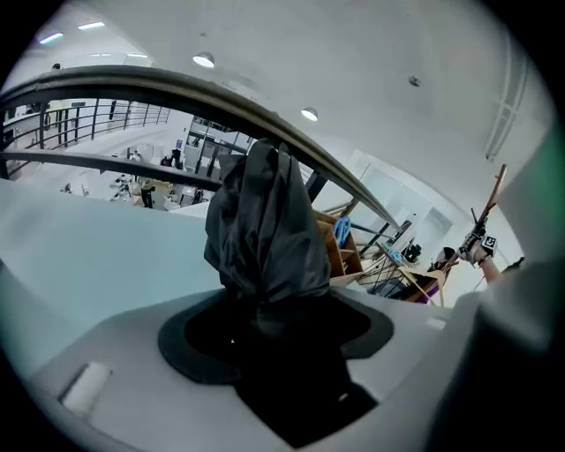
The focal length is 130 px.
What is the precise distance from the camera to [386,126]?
2.382 m

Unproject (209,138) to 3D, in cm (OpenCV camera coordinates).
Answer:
(-349.5, -437.8, 567.3)

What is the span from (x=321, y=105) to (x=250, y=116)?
5560 millimetres

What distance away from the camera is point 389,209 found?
12.719ft

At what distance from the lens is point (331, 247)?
0.868ft

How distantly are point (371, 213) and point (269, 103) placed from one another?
615.6 cm

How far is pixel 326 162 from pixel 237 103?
1.033ft

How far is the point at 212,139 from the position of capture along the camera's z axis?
5.825m

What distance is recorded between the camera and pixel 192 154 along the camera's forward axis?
5.886m

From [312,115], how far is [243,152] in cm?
476.6

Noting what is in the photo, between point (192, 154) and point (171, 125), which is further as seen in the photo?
point (192, 154)

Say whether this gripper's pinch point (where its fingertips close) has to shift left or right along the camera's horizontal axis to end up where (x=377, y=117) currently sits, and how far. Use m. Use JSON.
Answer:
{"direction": "right", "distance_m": 2.603}

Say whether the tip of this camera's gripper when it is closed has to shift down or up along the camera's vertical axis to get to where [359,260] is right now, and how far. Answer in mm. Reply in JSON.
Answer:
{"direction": "down", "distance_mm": 38}

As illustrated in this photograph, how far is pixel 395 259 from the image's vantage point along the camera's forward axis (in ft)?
3.515

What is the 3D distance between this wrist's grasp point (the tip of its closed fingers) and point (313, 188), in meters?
0.431

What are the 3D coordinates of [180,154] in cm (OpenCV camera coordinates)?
(-496.0, -355.6, 542.3)

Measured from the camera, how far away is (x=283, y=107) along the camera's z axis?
187.57 inches

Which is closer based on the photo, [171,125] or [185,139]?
[171,125]

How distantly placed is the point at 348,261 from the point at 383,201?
524.8cm

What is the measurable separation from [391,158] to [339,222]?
3.891 m

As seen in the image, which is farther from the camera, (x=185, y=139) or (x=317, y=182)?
(x=185, y=139)

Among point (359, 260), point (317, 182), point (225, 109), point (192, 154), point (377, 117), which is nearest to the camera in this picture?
point (225, 109)

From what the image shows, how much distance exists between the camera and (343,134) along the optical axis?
3.512 metres

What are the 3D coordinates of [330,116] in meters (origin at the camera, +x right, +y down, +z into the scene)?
(1.780, -3.663, 3.670)

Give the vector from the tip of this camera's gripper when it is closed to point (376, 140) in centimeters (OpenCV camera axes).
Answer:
(258.7, -226.1, 261.8)

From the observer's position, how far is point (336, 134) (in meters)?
3.735

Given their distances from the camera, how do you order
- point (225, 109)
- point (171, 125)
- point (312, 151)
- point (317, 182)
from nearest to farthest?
point (225, 109) < point (312, 151) < point (317, 182) < point (171, 125)
